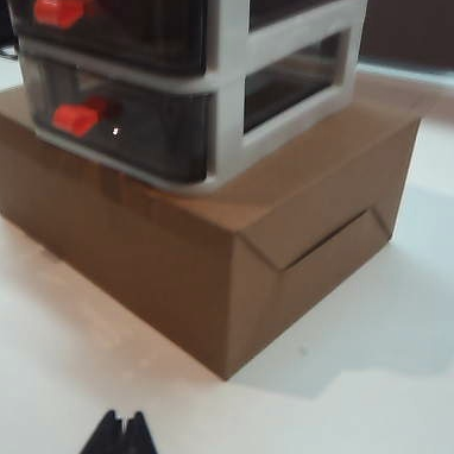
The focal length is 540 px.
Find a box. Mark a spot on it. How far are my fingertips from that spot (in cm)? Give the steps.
Where the fingertips would meet: pixel (126, 434), depth ≈ 9.6 cm
Box: pixel (221, 268), depth ≈ 24.4 cm
Forward = object depth − fingertip depth = 24.4 − 9.6 = 14.8 cm
Right of the fingertips ≈ 2.9 cm
Down from the fingertips ≈ -1.7 cm
Total distance = √(forward² + right² + down²) = √(14.8² + 2.9² + (-1.7)²) = 15.2 cm
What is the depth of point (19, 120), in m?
0.336
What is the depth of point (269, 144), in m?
0.288
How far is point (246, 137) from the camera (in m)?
0.273
